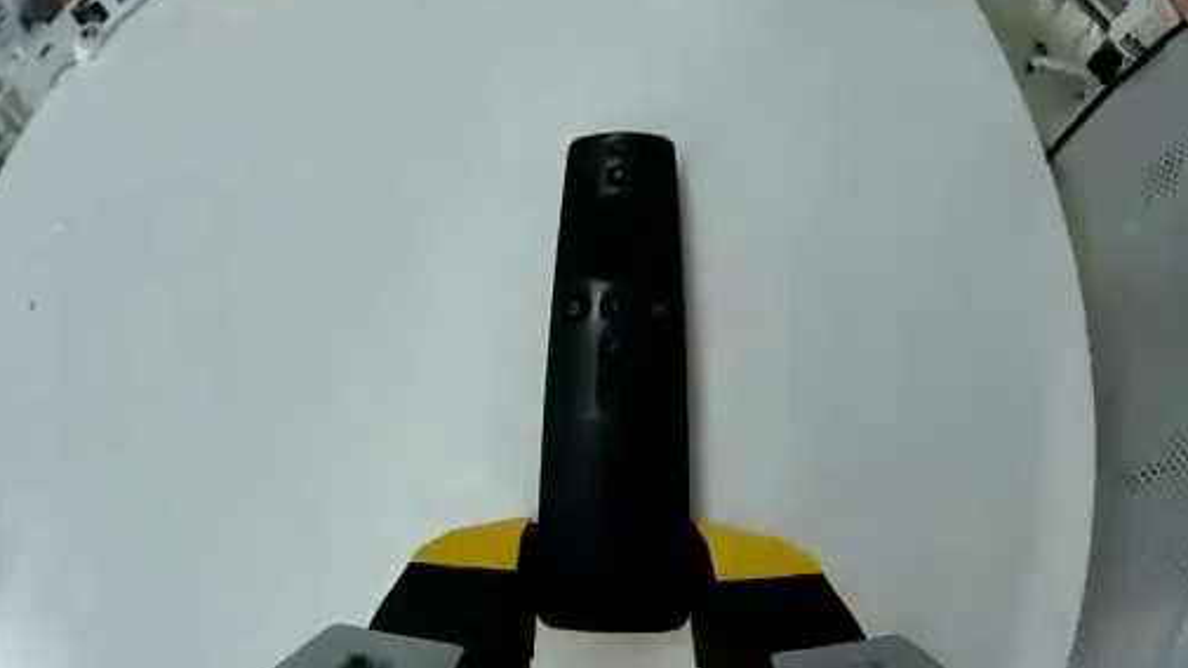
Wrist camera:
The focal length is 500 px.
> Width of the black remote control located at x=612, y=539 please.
1.4 inches
